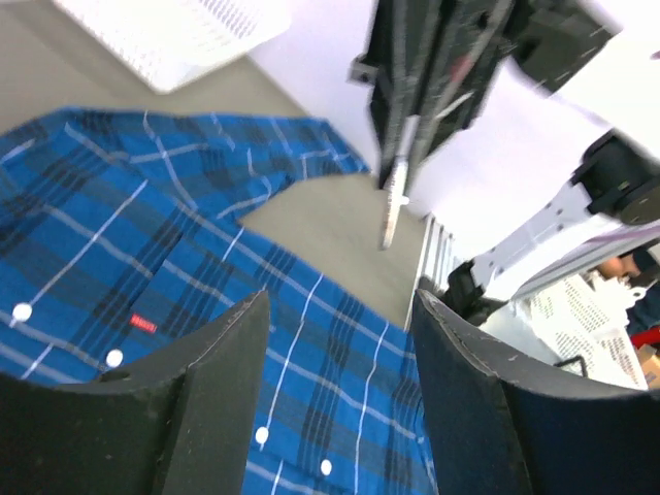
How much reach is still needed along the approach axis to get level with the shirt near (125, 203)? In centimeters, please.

23.9 centimeters

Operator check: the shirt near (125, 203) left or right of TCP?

left

